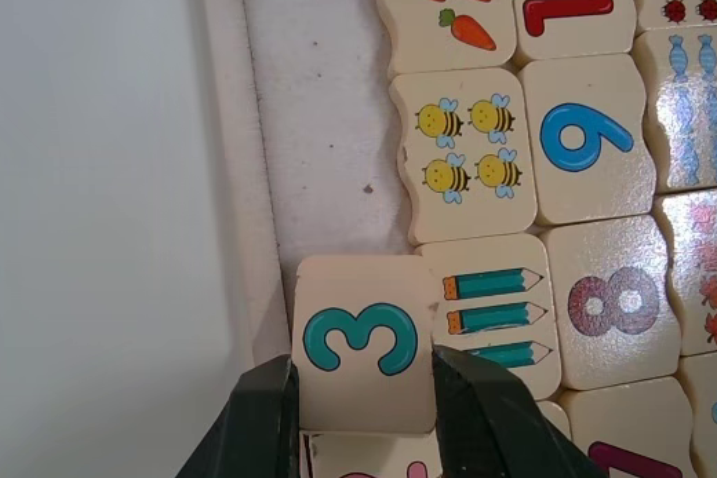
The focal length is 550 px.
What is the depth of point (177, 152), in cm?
11.2
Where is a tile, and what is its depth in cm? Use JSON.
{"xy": [618, 325], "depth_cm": 11.6}
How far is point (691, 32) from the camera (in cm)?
11.8
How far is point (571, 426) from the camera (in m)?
0.12
